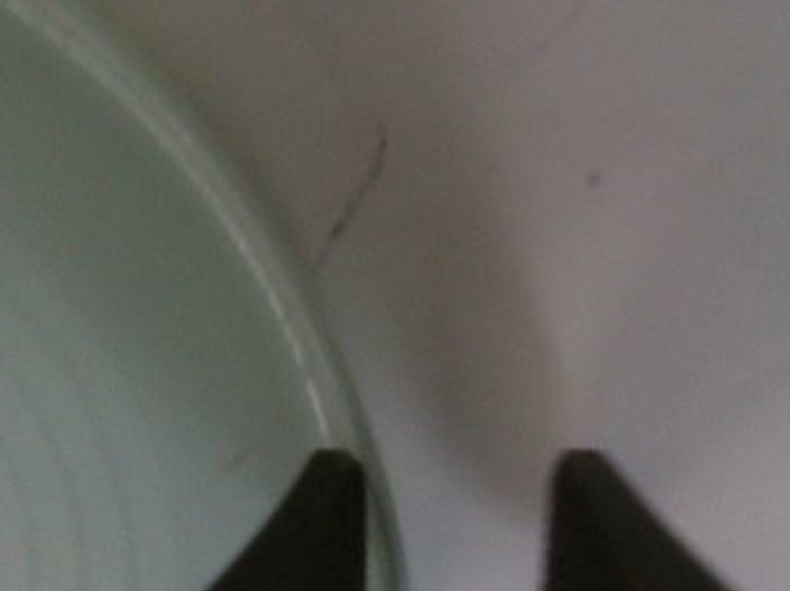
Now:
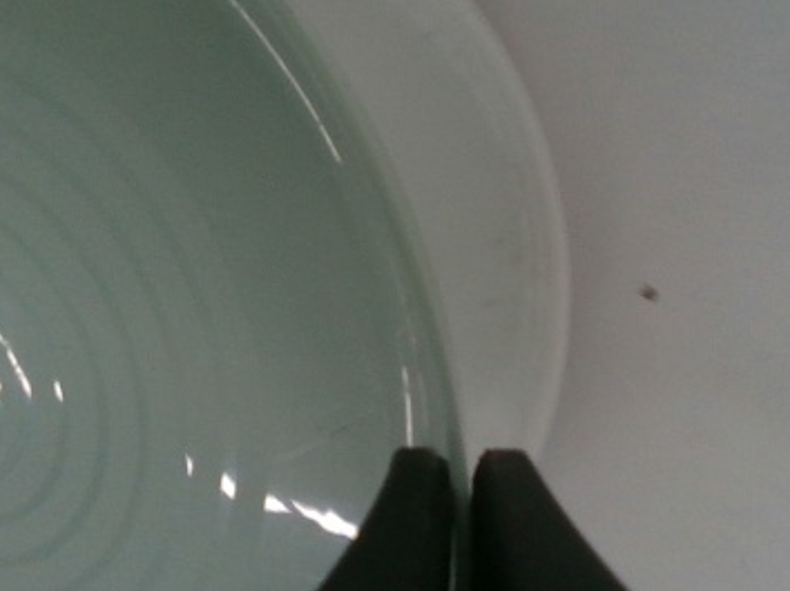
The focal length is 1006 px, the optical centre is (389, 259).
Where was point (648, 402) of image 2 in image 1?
out of view
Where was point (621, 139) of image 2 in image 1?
out of view
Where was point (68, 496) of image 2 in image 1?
out of view
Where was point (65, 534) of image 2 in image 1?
out of view
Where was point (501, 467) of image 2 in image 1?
on the gripper
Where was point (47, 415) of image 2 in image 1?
out of view
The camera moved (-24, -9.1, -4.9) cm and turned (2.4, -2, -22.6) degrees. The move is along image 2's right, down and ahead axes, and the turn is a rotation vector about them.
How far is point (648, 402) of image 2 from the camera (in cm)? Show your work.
Match in image 1: out of view, so can't triangulate
Depth ≈ 21.9 cm
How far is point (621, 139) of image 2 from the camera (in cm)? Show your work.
Match in image 1: out of view, so can't triangulate
Depth ≈ 21.5 cm
